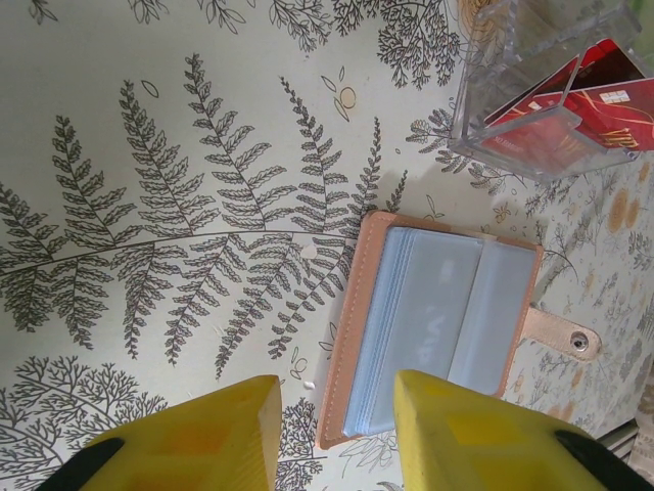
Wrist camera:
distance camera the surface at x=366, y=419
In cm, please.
Approx. 18 centimeters
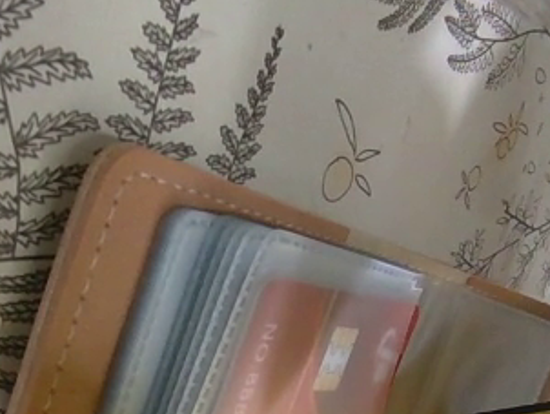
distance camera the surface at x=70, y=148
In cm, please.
Approx. 8 centimeters
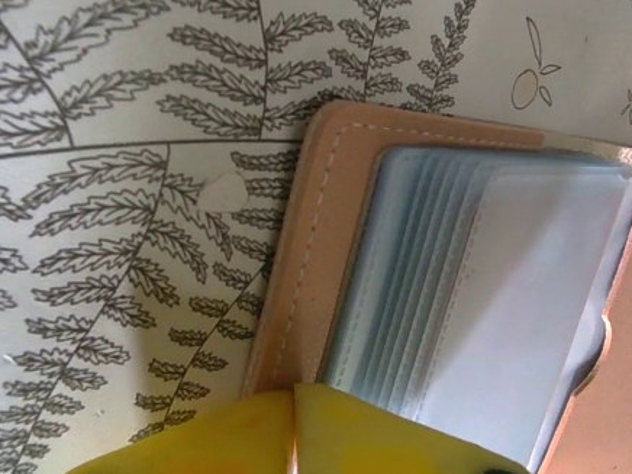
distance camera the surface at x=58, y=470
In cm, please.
Approx. 7 centimeters
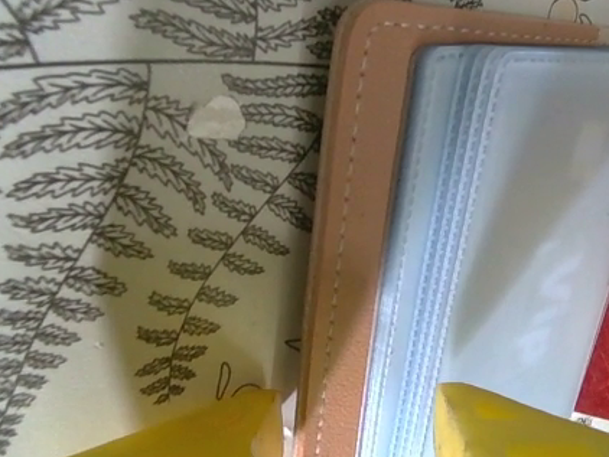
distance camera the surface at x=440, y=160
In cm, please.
Approx. 8 centimeters
